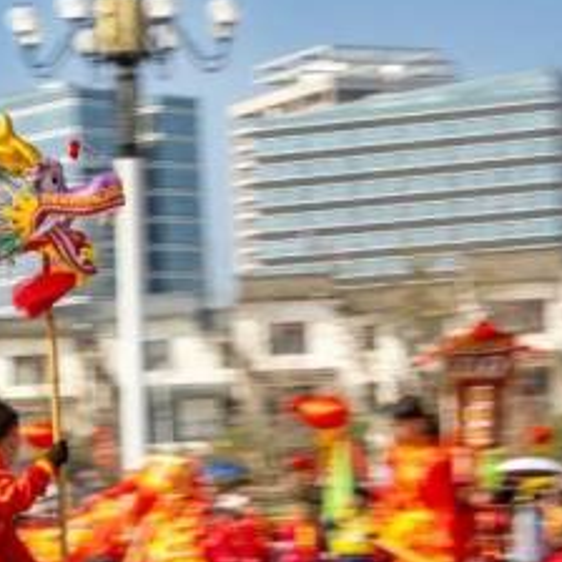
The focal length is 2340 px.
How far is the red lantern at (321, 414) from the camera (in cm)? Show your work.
Edges: (291, 411), (351, 412)
True span: about 37.3 cm
Apparent span = sqrt((351 - 291)^2 + (412 - 411)^2) = 60 px
Depth = focal length * true span / apparent span = 2340 * 37.3 / 60 = 1454.7 cm
